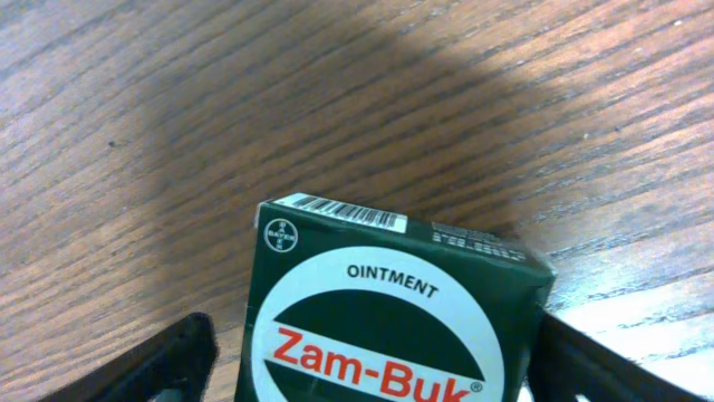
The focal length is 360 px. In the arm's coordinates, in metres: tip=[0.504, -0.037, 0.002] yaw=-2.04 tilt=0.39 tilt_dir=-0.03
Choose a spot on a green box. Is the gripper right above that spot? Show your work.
Green box: pixel (397, 299)
Going straight down, the gripper lands at: (356, 330)
Error right in the picture ≈ 0.012 m
Error up in the picture ≈ 0.017 m
Picture right, in the arm's axes = (cos(yaw), sin(yaw)) = (cos(-2.04), sin(-2.04)) = (-0.452, -0.892)
Picture up, in the arm's axes = (-sin(yaw), cos(yaw)) = (0.892, -0.452)
Move = error right · picture right + error up · picture up = 0.012 · (-0.452, -0.892) + 0.017 · (0.892, -0.452) = (0.010, -0.018) m
Target = tip + move = (0.504, -0.037) + (0.010, -0.018) = (0.514, -0.055) m
Length of the move = √(0.010² + (-0.018)²) = 0.021 m
Lined up (within 0.02 m)? 0.021 ≥ 0.02, so no
